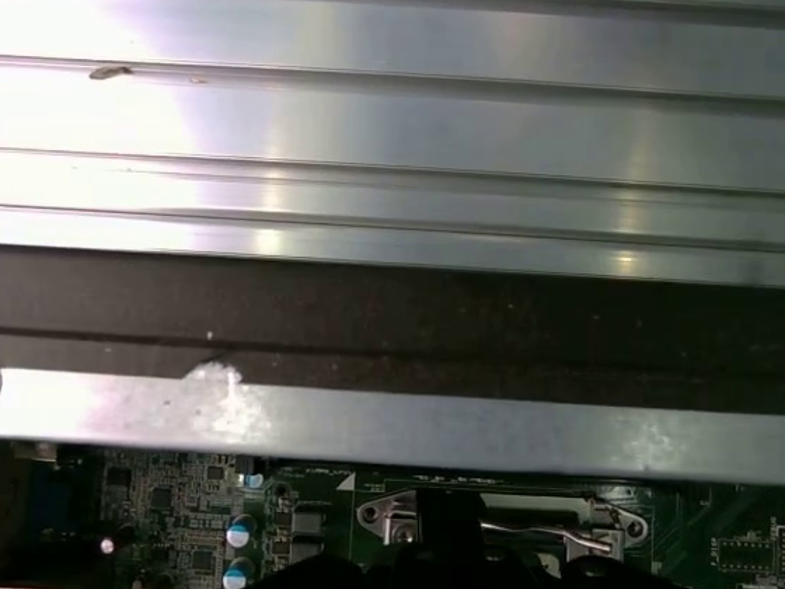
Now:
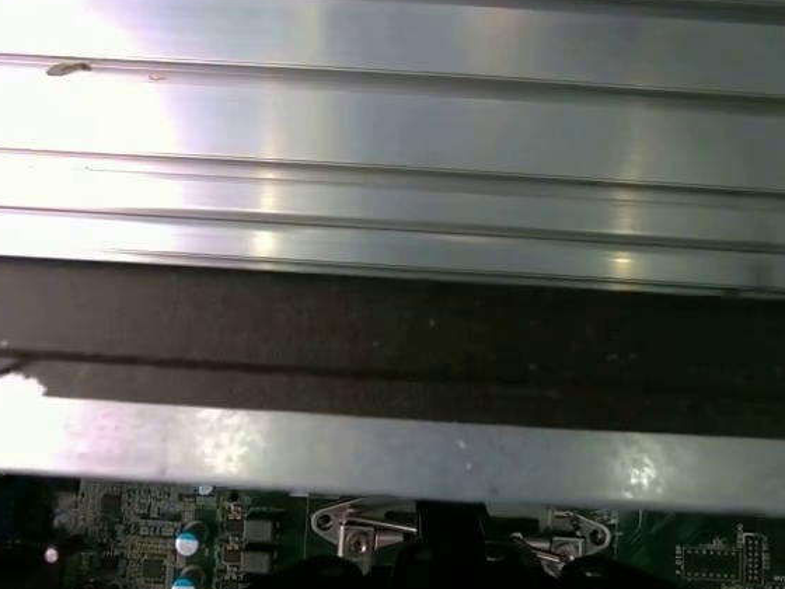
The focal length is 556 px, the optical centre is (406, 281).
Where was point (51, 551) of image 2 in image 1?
[106, 543]
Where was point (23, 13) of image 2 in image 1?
[68, 18]
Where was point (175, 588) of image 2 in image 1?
[227, 578]
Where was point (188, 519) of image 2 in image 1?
[237, 512]
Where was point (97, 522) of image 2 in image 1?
[147, 514]
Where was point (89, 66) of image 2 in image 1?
[129, 70]
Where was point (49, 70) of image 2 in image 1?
[92, 74]
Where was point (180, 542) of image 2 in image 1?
[231, 534]
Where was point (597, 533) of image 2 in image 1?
[635, 526]
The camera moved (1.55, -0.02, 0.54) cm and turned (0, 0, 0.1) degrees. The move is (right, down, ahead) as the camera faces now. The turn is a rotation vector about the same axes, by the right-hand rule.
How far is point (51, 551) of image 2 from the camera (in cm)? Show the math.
Same point in image 1: (106, 543)
Lens distortion: small
Without the rotation = (106, 543) rotated by (0, 0, -0.1) degrees = (106, 544)
Shift in x = 106 − 51 = 55 px
Pixels from centre = 106 − 406 = -300 px
Depth = (focal length × move right − pixels from centre × move ahead) / shift = (556 × 1.55 − (-300) × 0.54) / 55 = (861.8 − (-162)) / 55 = 1023.8 / 55 = 18.6 cm
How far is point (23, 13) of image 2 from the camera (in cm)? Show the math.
Same point in image 1: (68, 18)
Lens distortion: small
Without the rotation = (68, 18) rotated by (0, 0, -0.1) degrees = (68, 19)
Shift in x = 68 − 23 = 45 px
Pixels from centre = 68 − 406 = -338 px
Depth = (focal length × move right − pixels from centre × move ahead) / shift = (556 × 1.55 − (-338) × 0.54) / 45 = (861.8 − (-182.52)) / 45 = 1044.32 / 45 = 23.2 cm
